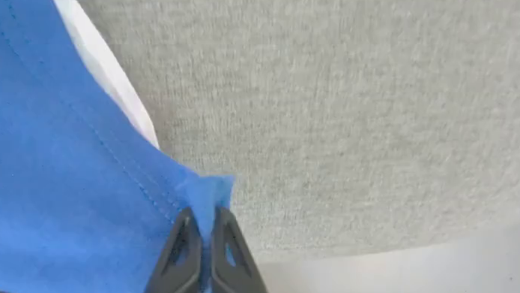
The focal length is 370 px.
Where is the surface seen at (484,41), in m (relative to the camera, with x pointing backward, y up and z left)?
(-0.188, 0.046, -0.101)

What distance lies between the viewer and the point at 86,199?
123mm

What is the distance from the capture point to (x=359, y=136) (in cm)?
18.2

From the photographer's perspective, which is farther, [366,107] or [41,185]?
[366,107]

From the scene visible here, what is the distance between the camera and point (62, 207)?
4.78 inches

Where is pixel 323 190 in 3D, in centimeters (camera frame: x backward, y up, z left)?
(-18.2, -2.1, -3.0)

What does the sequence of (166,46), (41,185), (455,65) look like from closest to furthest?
(41,185) < (166,46) < (455,65)

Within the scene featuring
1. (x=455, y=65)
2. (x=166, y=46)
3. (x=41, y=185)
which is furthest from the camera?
(x=455, y=65)

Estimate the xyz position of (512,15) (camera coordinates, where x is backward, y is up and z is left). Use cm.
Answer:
(-18.9, 5.7, -11.3)

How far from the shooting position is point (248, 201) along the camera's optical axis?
17.2 cm

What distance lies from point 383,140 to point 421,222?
0.167ft

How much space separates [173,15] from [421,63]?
11.0 cm

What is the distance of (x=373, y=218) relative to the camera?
192 millimetres

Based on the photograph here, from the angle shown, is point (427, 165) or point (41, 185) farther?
point (427, 165)

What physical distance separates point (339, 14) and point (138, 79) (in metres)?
0.088

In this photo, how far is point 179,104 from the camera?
0.158 meters

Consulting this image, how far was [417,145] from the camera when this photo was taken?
0.624ft

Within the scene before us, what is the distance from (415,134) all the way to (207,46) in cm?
10.5

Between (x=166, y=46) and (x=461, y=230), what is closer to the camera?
(x=166, y=46)

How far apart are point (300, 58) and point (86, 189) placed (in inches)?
4.07

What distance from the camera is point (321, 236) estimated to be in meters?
0.187

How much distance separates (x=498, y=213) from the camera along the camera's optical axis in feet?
0.677

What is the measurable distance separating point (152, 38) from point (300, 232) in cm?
11.1
